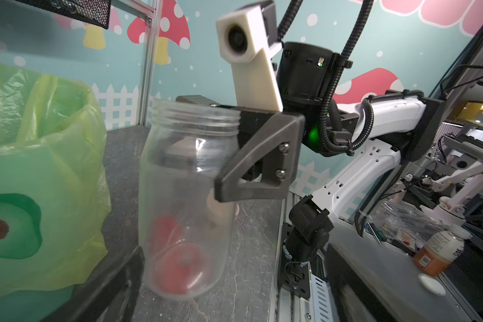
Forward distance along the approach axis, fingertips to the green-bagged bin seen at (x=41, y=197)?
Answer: about 41 mm
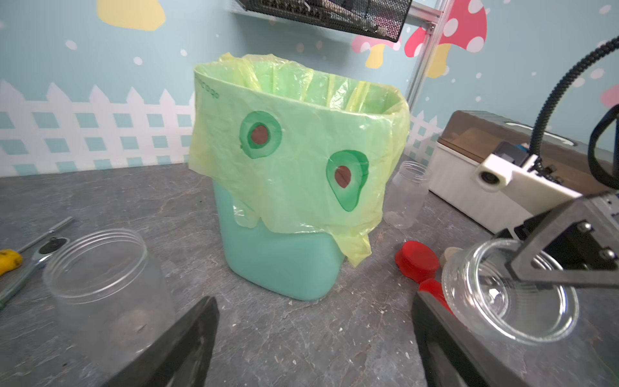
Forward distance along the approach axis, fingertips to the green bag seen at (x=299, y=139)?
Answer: about 111 mm
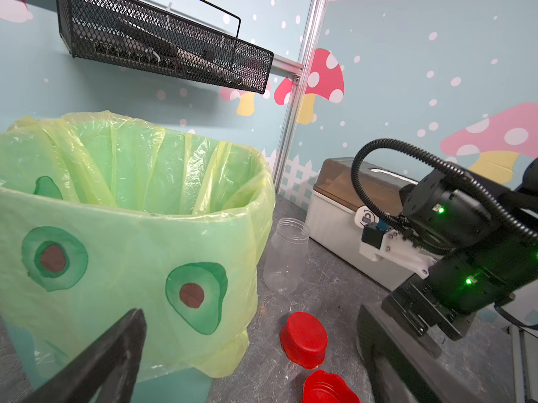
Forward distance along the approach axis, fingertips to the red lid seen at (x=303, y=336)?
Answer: about 150 mm
